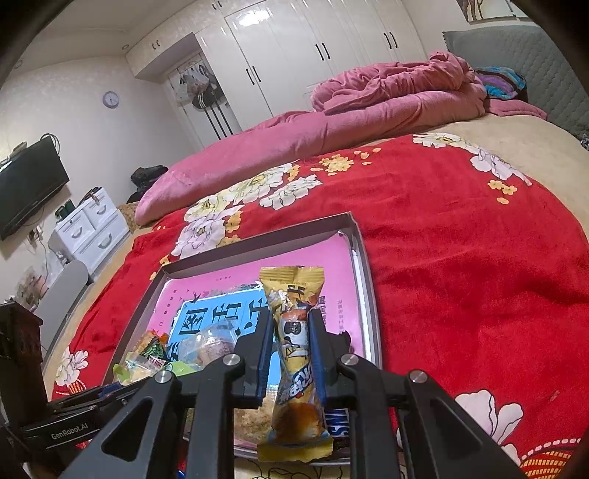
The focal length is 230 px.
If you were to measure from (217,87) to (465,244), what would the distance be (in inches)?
136.05

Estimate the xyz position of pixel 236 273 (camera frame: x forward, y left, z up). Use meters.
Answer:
(0.285, 0.071, -0.020)

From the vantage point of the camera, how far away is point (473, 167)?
0.239m

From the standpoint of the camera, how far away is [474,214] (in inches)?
7.21

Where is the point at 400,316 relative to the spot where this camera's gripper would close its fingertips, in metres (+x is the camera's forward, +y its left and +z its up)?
(0.030, -0.084, -0.009)

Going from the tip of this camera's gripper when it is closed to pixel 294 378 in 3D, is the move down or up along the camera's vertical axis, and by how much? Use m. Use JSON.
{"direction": "down", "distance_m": 0.022}

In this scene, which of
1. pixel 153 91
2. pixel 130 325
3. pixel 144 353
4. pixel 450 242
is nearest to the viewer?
pixel 450 242

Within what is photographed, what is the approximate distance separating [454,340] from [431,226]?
0.122 m

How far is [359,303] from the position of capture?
0.182 m

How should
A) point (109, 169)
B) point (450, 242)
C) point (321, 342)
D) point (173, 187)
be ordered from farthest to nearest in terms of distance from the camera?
point (109, 169) > point (173, 187) > point (450, 242) > point (321, 342)

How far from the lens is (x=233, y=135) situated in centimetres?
70.0

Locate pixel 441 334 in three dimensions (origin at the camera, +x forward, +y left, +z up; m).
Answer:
(0.134, -0.110, -0.057)

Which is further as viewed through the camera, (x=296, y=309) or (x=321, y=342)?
(x=296, y=309)

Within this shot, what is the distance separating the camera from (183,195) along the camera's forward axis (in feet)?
2.044

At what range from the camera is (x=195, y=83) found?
224.0cm

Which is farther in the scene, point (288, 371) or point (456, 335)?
point (456, 335)

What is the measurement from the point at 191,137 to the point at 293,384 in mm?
3668

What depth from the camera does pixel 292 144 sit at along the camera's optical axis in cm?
55.1

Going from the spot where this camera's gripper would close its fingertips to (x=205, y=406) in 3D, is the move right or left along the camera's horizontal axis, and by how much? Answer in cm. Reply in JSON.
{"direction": "left", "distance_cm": 2.7}

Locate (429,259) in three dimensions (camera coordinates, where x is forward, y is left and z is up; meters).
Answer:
(0.173, -0.121, -0.002)

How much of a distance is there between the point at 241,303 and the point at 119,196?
2.270m

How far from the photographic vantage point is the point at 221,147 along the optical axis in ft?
2.144

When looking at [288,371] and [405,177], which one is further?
[405,177]

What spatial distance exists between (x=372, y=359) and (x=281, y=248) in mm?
172

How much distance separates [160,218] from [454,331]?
870 millimetres

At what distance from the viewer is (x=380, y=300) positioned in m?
0.178

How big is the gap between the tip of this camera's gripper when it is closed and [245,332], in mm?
98
